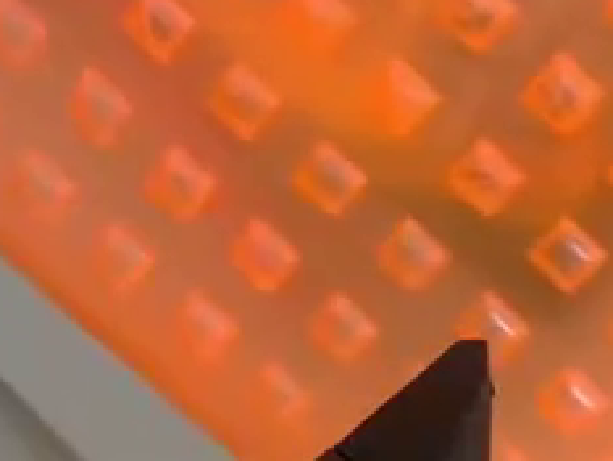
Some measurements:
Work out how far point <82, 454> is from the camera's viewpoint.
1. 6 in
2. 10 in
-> 2.
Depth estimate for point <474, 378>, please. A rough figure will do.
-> 4 in
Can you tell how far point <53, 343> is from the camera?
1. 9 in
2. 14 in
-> 1.
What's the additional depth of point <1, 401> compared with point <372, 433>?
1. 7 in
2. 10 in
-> 1.
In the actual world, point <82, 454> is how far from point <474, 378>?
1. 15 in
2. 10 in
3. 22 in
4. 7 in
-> 4.
